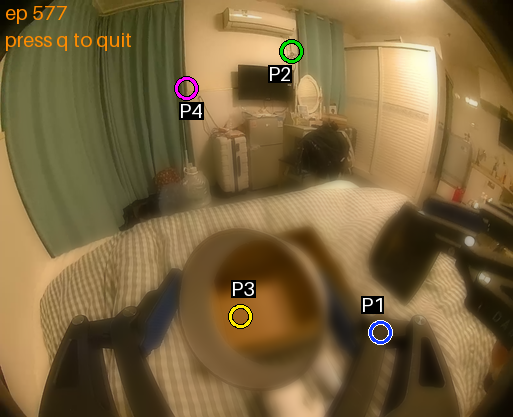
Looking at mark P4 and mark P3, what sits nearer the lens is mark P3.
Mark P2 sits 1.82 m from the camera.
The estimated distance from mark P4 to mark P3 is 2.21 m.
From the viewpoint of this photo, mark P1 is 0.06 m away.
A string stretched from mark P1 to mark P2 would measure 2.88 m.
